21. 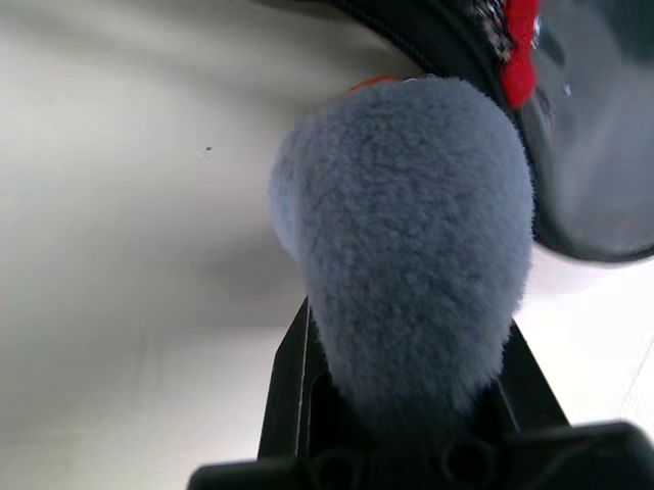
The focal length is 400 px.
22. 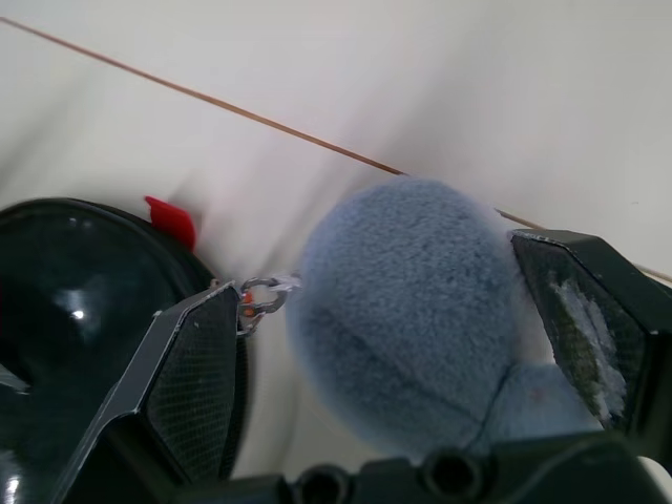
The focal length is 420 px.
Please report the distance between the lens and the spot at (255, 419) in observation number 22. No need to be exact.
roughly 14 cm
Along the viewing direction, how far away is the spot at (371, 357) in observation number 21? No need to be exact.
roughly 6 cm
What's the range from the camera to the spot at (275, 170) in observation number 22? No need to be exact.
roughly 19 cm
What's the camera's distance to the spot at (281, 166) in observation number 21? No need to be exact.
roughly 7 cm
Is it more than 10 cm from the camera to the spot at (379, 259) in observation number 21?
no
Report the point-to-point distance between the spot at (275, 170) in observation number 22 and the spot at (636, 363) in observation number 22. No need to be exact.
roughly 15 cm
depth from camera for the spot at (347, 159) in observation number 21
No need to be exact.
roughly 6 cm
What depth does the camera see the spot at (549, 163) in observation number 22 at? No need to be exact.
roughly 18 cm
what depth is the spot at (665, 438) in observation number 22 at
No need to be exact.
roughly 6 cm
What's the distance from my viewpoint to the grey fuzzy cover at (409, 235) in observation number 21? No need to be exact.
roughly 5 cm
